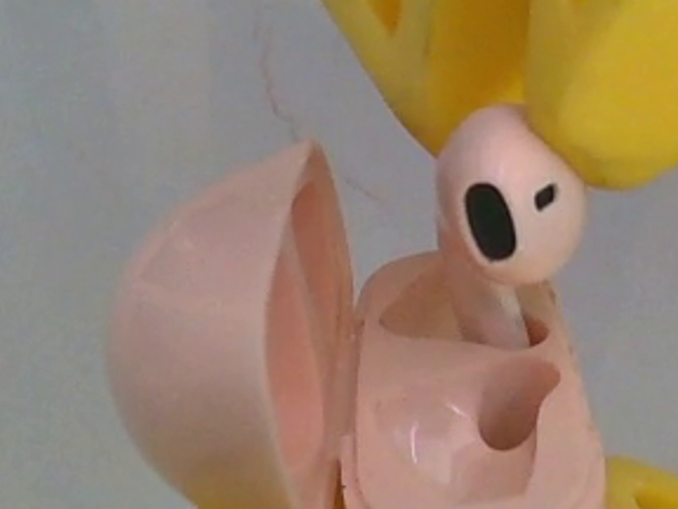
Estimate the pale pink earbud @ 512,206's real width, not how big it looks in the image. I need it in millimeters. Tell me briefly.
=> Width-wise, the pale pink earbud @ 512,206 comes in at 12 mm.
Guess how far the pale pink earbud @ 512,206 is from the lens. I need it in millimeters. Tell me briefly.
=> Relative to the camera, the pale pink earbud @ 512,206 sits at a depth of 74 mm.
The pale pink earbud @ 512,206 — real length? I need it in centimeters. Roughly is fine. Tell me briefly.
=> The span of the pale pink earbud @ 512,206 along its longest direction is 2 cm.
